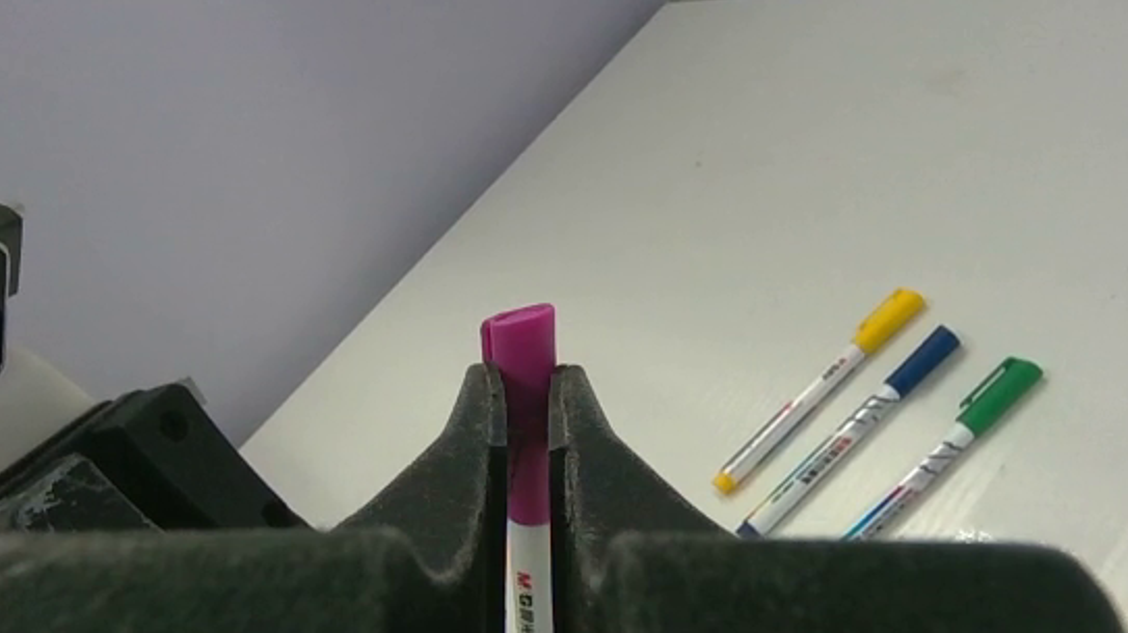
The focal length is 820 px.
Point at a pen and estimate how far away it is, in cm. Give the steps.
Position in the image: (904, 306)
Edge pixels: (717, 485), (915, 293)
Size in pixels = √((915 − 717)² + (485 − 293)²) = 276 px
Real size ≈ 13.9 cm
Depth = focal length × real size / size in pixels = 820 × 13.9 / 276 = 41.3 cm
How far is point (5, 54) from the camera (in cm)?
57.7
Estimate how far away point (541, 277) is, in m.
0.629
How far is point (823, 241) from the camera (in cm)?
48.4
